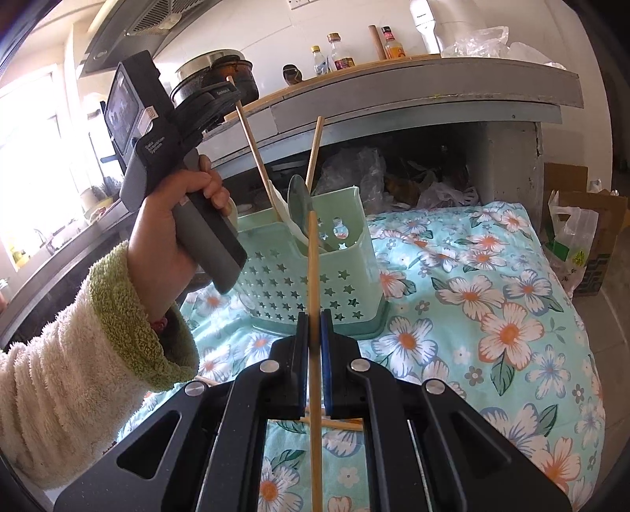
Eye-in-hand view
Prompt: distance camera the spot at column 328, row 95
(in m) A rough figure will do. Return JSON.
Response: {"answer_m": 0.33}

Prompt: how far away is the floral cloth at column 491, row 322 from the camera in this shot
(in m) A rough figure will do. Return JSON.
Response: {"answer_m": 0.18}

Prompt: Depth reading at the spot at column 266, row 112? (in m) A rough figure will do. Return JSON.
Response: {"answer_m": 0.38}

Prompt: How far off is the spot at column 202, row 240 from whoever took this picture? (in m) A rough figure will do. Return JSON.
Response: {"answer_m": 0.17}

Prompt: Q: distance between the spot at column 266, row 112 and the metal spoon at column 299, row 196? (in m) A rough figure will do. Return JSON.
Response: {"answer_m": 0.29}

